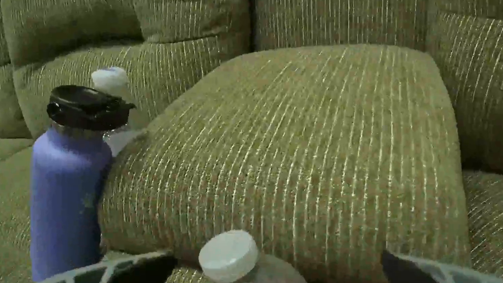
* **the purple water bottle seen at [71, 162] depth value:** 27.0cm
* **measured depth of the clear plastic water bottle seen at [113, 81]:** 32.8cm
